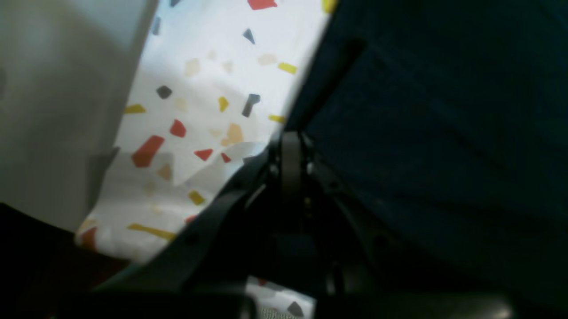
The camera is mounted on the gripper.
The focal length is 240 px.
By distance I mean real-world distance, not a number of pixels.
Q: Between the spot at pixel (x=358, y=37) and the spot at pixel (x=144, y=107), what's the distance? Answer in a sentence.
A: It's about 12.8 centimetres.
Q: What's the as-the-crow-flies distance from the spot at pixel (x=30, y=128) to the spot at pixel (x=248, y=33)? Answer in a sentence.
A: They're about 14.1 centimetres apart.
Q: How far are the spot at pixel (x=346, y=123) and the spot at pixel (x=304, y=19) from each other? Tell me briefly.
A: About 6.5 centimetres apart.
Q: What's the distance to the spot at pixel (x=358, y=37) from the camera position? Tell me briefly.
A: 14.2 centimetres.
